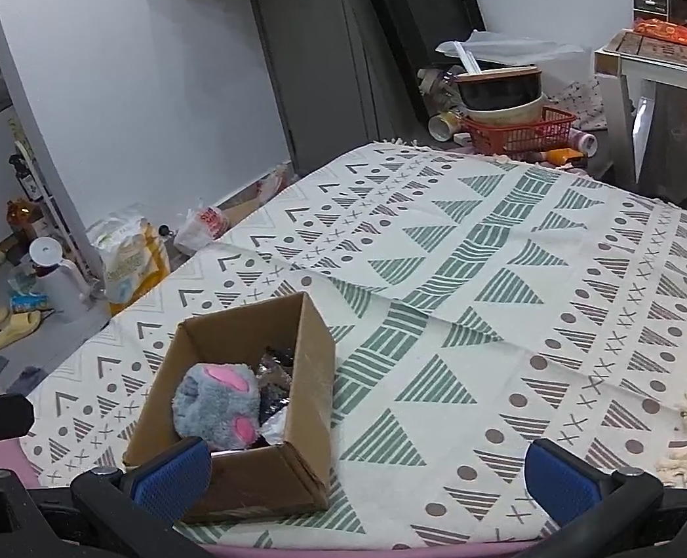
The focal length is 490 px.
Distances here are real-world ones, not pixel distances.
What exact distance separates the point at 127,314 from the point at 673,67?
89.5cm

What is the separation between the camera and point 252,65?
5.766 ft

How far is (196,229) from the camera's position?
64.05 inches

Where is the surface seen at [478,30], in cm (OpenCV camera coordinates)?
(33.6, -64.9, 111.5)

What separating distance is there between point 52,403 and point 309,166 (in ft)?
5.20

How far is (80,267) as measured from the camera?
156.9 centimetres

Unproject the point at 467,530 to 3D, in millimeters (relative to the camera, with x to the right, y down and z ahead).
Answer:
(96, 196, 338)

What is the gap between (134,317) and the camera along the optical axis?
700 mm

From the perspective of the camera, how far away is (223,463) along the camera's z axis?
33.7cm

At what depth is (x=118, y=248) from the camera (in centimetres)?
138.4

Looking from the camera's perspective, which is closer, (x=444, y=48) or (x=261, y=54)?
(x=444, y=48)

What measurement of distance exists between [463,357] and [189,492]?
0.41m

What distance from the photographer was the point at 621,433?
1.213 feet

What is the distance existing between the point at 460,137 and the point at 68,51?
1200 mm

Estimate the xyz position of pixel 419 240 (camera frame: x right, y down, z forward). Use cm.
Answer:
(10.6, -5.6, 68.7)

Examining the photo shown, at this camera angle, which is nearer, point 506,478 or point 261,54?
point 506,478

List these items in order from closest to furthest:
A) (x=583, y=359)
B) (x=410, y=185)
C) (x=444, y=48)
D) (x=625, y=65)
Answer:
(x=583, y=359) → (x=625, y=65) → (x=410, y=185) → (x=444, y=48)

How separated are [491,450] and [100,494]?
1.257 feet

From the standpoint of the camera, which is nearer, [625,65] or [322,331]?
[322,331]

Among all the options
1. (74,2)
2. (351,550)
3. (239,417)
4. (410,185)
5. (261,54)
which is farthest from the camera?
(261,54)

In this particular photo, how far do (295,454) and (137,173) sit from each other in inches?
57.71

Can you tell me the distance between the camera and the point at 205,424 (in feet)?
1.32

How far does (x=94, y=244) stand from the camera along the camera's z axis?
55.17 inches
